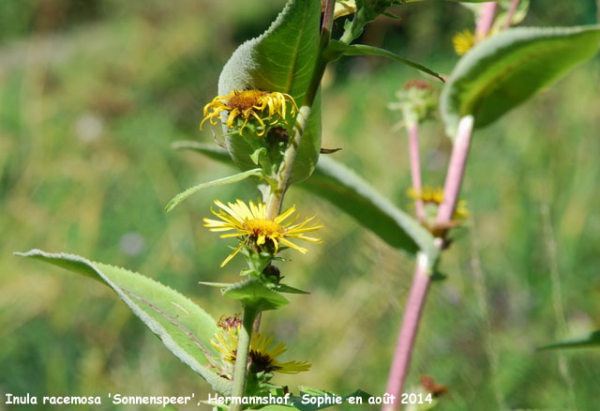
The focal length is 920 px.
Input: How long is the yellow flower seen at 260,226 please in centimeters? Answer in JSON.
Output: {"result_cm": 5.6}
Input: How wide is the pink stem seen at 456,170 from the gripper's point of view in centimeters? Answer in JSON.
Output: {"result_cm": 1.2}
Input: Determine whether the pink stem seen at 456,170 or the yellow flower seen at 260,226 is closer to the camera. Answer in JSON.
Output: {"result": "yellow flower"}
